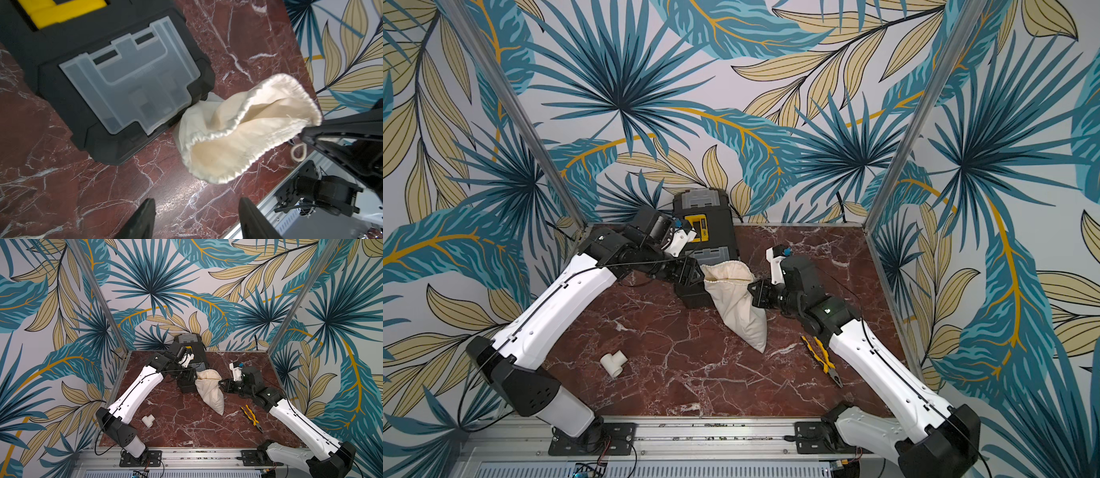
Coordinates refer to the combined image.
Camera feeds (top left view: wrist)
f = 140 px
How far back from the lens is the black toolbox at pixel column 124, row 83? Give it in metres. Its depth is about 0.163 m.
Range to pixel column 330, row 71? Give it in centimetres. Roughly 53.5 cm from the viewpoint.
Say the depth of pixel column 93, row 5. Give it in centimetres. That's 16.2 cm.
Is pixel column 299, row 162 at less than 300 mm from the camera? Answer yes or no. No
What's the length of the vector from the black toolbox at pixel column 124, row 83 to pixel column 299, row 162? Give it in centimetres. Around 58.8 cm, point to point.
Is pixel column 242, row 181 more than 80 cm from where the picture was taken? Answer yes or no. No
